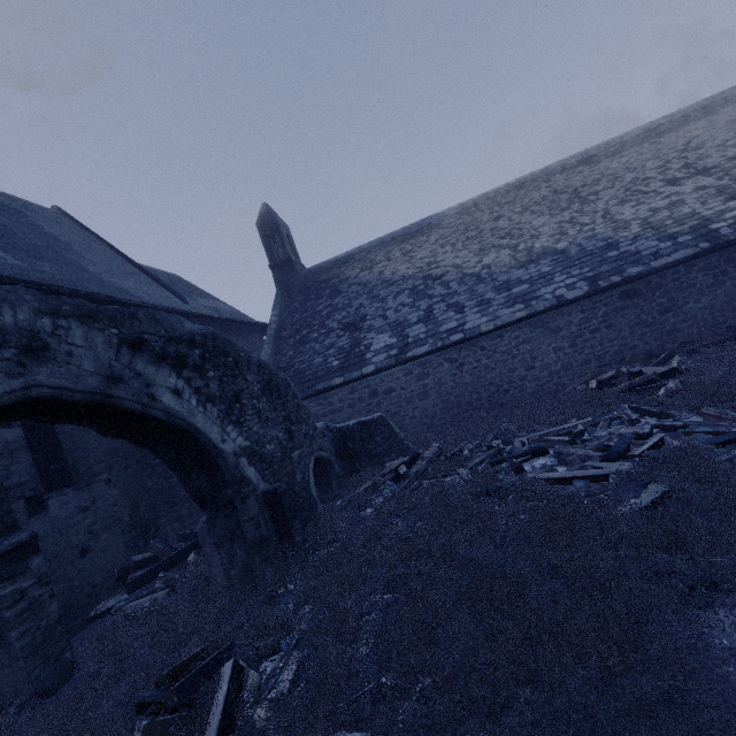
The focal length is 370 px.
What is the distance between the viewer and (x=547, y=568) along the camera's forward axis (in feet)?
11.9

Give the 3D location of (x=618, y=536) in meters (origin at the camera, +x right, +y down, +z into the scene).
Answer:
(2.58, 1.74, 3.79)

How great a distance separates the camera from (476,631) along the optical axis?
3012 millimetres

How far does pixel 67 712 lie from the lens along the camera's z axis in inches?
164

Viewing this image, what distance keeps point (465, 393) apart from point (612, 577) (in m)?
8.70

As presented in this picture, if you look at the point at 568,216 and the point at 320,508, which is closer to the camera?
the point at 320,508

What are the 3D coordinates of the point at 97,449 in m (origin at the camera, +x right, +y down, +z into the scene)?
(-6.38, 1.91, 8.66)

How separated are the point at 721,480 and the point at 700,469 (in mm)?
199

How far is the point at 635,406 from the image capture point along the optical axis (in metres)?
7.82

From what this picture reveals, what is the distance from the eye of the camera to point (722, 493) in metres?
3.89

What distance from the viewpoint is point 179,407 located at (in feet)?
17.4

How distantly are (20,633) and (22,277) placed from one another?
23.6 feet

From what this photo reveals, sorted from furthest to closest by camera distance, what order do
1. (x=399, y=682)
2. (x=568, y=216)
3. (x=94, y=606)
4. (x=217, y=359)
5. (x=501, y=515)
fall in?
(x=568, y=216) → (x=94, y=606) → (x=217, y=359) → (x=501, y=515) → (x=399, y=682)

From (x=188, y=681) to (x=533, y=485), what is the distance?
4.96 metres

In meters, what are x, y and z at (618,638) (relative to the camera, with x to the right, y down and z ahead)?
(1.81, 1.96, 2.67)

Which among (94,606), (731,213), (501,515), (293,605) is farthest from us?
(731,213)

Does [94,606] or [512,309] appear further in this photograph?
[512,309]

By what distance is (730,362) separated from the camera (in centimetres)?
809

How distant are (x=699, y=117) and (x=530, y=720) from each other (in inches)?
888

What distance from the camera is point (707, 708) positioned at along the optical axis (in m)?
2.12

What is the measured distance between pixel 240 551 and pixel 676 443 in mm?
6869

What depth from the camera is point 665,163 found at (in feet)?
46.0
